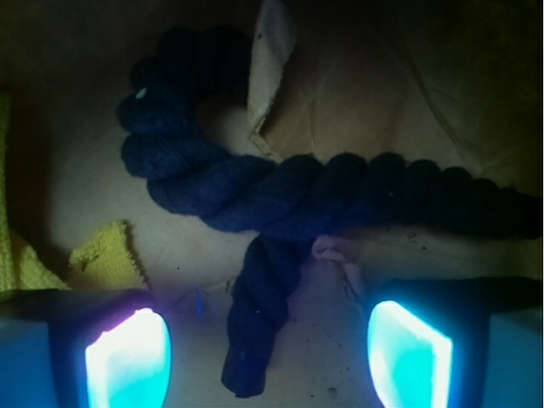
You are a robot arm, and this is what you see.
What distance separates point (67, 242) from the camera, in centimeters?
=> I'd say 9.1 cm.
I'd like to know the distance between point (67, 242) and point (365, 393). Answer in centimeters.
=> Estimated: 10.6 cm.
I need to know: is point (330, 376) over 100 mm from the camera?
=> no
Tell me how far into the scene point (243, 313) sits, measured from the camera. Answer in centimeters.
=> Depth: 7.5 cm.
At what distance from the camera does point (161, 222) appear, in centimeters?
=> Point (161, 222) sits about 8.8 cm away.
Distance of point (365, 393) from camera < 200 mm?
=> yes
